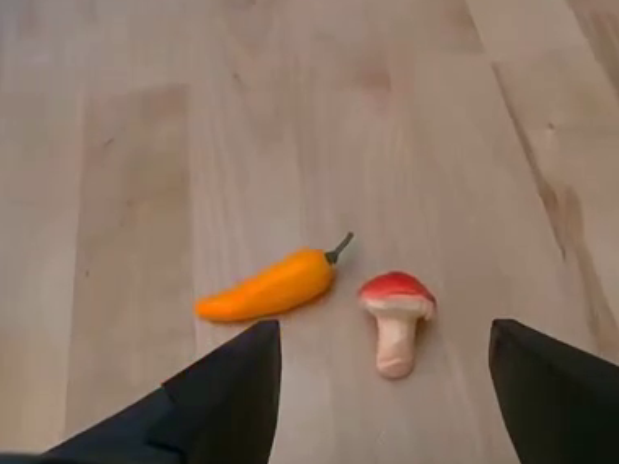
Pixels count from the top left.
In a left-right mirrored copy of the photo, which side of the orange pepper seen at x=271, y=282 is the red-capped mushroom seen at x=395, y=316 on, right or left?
left
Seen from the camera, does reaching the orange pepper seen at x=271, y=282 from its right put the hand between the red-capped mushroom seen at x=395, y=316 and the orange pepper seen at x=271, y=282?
yes
